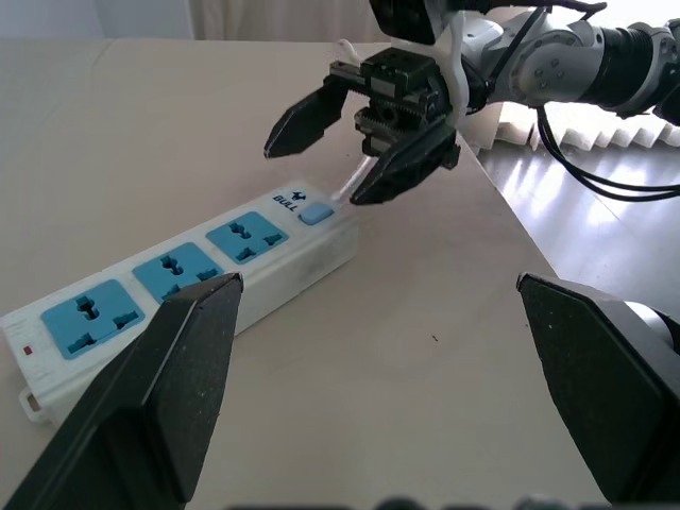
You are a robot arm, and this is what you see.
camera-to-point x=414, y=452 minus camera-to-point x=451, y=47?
-6cm.
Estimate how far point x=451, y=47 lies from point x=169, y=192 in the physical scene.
22cm.
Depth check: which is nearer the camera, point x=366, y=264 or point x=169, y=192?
Point x=366, y=264.
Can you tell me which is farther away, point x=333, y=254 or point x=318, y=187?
Point x=318, y=187.
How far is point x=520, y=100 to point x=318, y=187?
16cm.
